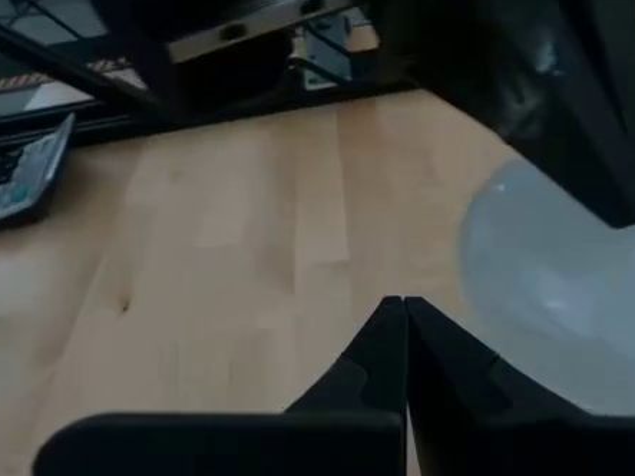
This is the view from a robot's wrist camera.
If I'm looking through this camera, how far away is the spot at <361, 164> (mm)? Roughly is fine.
430 mm.
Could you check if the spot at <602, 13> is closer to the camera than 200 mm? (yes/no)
Yes.
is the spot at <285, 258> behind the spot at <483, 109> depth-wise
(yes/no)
Yes.
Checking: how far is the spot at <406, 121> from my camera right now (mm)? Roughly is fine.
460 mm.
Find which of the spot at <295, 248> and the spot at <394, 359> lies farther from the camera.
The spot at <295, 248>.
